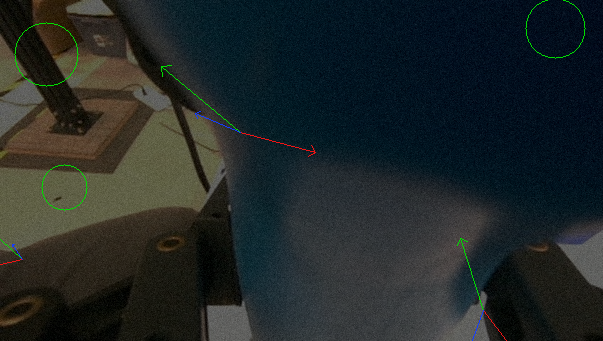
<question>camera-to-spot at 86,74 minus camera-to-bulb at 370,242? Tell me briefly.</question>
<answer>1.98 m.</answer>
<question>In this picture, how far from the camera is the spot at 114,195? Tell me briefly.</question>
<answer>1.27 m, roughly.</answer>
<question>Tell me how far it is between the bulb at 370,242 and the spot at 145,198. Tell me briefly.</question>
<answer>It comes to 1.37 m.</answer>
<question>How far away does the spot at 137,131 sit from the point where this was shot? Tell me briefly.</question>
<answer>Around 1.57 m.</answer>
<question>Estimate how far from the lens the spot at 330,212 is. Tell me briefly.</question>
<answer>The depth is 0.06 m.</answer>
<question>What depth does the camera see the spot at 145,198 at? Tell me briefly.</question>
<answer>About 1.26 m from the camera.</answer>
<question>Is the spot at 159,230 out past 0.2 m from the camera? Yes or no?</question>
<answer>Yes.</answer>
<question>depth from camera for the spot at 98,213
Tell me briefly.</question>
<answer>Estimated at 1.20 m.</answer>
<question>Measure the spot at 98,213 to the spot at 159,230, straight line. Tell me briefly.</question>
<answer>It comes to 1.03 m.</answer>
